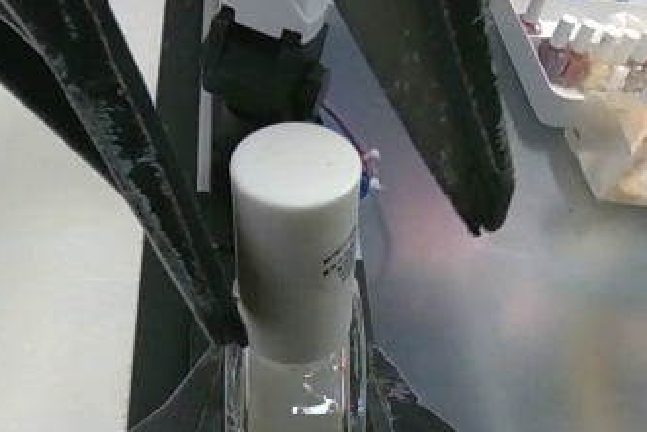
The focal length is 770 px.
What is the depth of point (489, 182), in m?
0.107
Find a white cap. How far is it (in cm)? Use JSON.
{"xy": [296, 169], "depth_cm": 9.1}
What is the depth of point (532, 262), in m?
0.636
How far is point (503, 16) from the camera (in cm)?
82.0
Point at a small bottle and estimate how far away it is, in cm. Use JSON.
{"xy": [552, 55], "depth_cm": 77.0}
